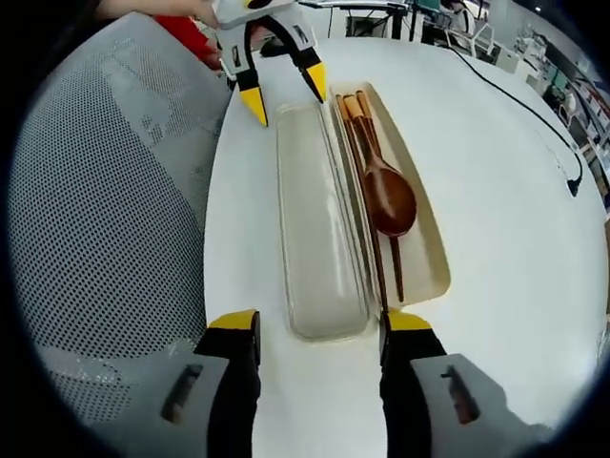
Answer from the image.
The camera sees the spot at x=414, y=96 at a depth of 21.5cm.
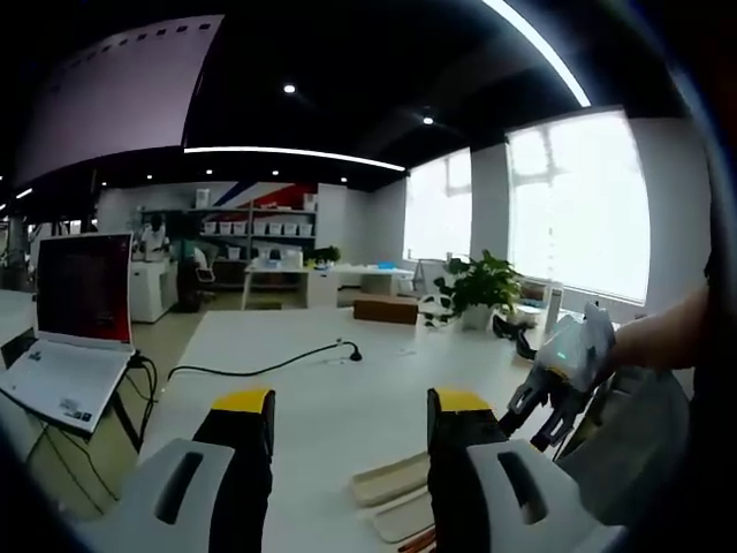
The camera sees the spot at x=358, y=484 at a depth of 26.0cm.
